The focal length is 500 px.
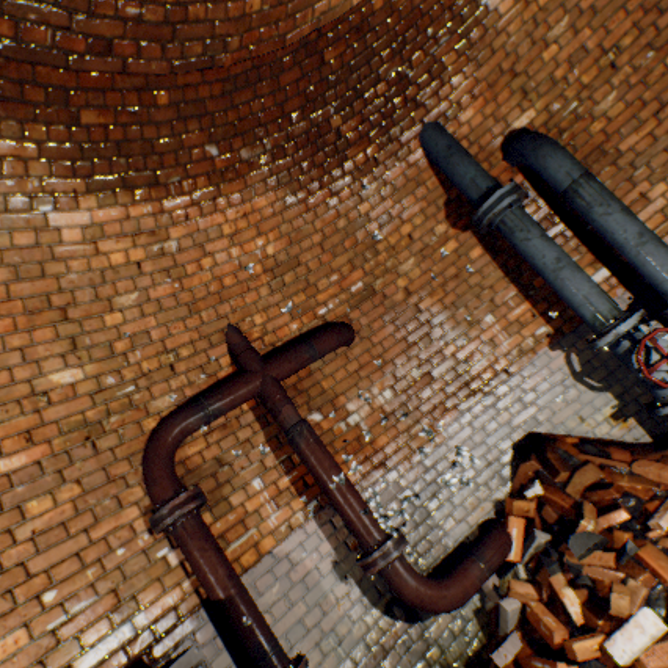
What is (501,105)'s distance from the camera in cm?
434

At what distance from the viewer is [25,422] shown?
2.73 meters

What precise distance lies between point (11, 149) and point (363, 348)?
116 inches

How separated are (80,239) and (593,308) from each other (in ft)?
11.7

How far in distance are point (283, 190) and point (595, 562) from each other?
333 cm

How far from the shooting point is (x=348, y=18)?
3.39 meters

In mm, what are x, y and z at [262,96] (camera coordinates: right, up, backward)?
(-494, 1609, -3378)

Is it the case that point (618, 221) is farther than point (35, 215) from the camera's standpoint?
Yes

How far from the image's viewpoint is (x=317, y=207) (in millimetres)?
4132

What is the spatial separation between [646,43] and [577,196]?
1.42 meters

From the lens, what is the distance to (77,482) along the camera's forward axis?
2874mm

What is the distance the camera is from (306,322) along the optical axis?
4.26 m

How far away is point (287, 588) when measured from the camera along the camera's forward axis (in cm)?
337

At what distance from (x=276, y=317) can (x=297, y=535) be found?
1.68 metres

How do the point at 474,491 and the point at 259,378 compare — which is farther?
the point at 474,491

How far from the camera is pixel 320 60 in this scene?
137 inches

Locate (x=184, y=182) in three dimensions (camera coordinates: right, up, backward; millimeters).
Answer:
(-1016, 1017, -3314)

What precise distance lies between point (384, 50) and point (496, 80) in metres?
1.08

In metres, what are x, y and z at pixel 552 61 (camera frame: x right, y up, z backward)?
(1.76, 2.22, -4.23)

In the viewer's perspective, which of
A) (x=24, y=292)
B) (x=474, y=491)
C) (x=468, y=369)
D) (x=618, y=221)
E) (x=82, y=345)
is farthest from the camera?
(x=468, y=369)

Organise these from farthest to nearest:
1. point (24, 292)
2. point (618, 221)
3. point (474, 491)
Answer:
point (474, 491) > point (618, 221) > point (24, 292)

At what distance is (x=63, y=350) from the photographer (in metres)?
2.93
